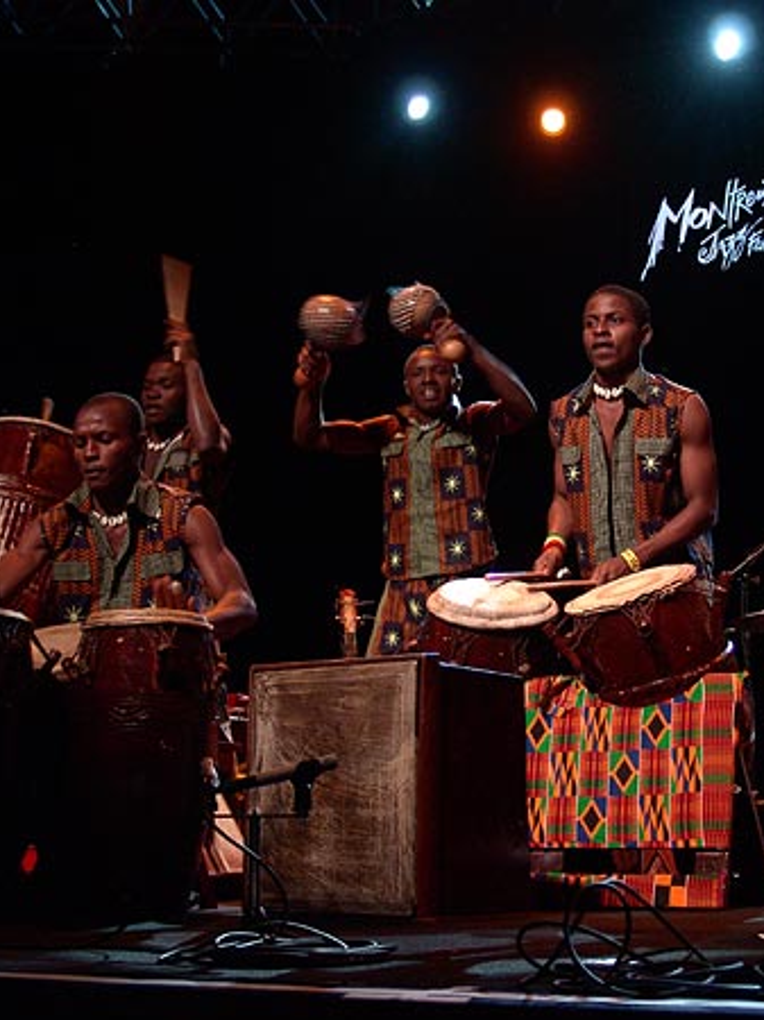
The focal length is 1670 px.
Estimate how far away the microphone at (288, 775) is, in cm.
377.9
